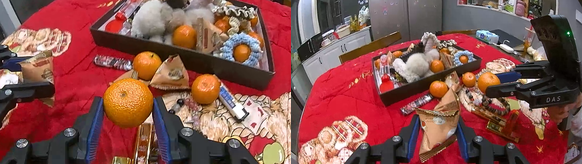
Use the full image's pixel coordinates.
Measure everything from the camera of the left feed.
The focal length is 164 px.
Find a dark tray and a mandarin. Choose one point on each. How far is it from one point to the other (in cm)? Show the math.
Dark tray: pixel (184, 53), depth ≈ 21.8 cm
Mandarin: pixel (128, 102), depth ≈ 10.8 cm
Offset in the image plane ≈ 8.7 cm
Depth offset = 21.8 - 10.8 = 11.0 cm
Distance = √(offset in the image plane² + depth offset²) = √(8.7² + 11.0²) = 14.0 cm
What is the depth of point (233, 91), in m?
0.192
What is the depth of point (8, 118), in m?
0.217
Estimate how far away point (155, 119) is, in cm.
10.6
